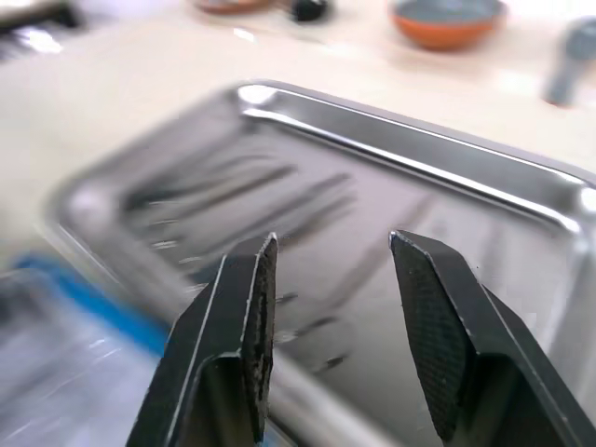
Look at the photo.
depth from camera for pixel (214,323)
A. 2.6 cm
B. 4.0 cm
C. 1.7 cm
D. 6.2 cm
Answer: D
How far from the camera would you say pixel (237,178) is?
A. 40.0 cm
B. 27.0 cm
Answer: B
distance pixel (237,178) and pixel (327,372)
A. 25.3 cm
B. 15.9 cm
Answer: B
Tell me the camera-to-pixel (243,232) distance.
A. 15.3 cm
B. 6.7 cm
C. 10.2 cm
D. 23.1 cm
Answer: D
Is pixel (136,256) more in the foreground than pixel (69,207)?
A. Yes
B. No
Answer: A
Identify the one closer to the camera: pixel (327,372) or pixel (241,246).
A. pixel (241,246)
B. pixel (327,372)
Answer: A
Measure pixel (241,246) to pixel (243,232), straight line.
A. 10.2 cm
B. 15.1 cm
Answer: B
